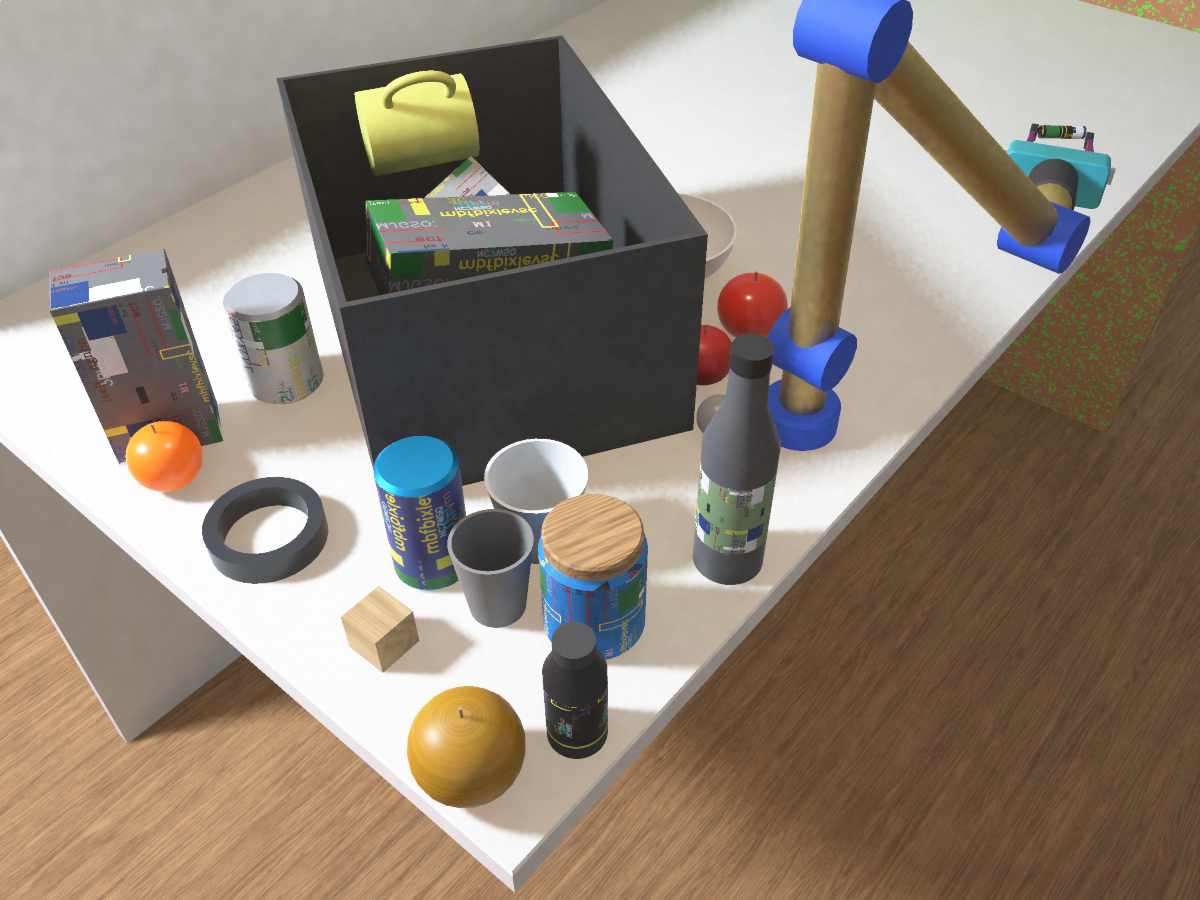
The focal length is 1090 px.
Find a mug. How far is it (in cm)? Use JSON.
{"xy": [417, 122], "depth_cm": 104.0}
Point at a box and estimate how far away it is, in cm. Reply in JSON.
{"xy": [134, 347], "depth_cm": 93.3}
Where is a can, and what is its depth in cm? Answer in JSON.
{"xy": [420, 508], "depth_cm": 82.9}
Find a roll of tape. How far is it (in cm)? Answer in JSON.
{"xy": [274, 559], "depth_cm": 89.8}
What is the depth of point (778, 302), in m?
1.094
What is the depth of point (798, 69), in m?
1.580
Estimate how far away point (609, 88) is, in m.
1.541
